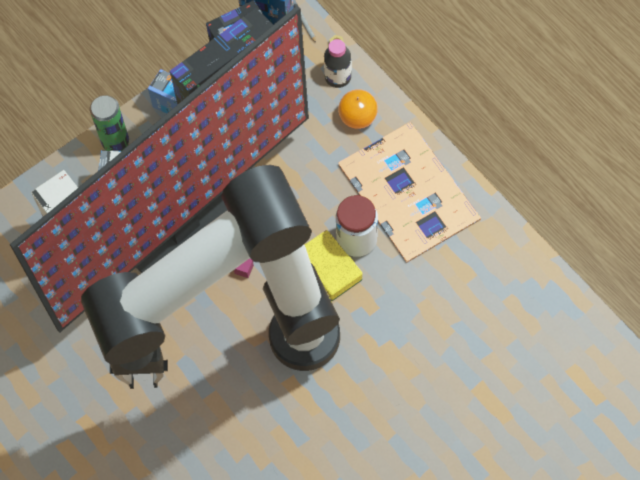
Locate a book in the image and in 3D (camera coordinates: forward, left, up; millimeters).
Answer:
[409, 191], at (2672, -164, 89)

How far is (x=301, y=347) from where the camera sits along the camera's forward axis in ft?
8.241

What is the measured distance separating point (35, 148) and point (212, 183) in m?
1.096

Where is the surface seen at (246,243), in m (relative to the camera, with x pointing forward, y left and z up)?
(2.031, 0.102, -0.005)

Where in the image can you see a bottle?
(337, 64)

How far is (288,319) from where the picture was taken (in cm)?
237.6

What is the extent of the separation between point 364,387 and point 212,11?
56.57 inches

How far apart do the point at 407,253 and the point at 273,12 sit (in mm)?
510

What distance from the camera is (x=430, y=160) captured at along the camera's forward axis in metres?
2.697

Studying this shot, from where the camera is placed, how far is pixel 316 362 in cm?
252.0

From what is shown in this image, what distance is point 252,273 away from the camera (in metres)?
2.626

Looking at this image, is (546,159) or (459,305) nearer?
(459,305)

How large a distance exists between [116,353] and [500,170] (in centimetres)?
153.7

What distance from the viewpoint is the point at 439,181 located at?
8.788 feet

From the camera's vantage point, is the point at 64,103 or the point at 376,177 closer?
the point at 376,177

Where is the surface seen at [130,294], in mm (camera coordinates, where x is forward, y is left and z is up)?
(2124, 276, -79)

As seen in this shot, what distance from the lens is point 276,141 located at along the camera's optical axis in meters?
2.622

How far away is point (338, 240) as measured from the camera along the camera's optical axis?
2.611m

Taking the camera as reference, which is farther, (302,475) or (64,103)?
(64,103)
